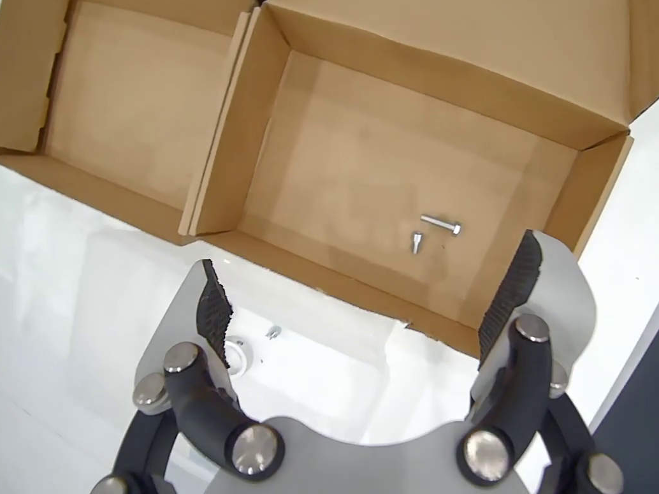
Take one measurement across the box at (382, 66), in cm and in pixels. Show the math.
True size ~ 32.1 cm
Edges: (255, 12), (620, 168)
Apparent size = sqrt((620 - 255)**2 + (168 - 12)**2) = 397 px
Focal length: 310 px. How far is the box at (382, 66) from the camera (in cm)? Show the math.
Depth = focal length * true size / apparent size = 310 * 32.1 / 397 = 25.1 cm
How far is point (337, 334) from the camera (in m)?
0.348
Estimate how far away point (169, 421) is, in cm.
7.8
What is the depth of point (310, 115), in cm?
31.9
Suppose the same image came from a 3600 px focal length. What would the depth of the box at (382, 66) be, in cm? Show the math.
Depth = focal length * true size / apparent size = 3600 * 32.1 / 397 = 291.1 cm
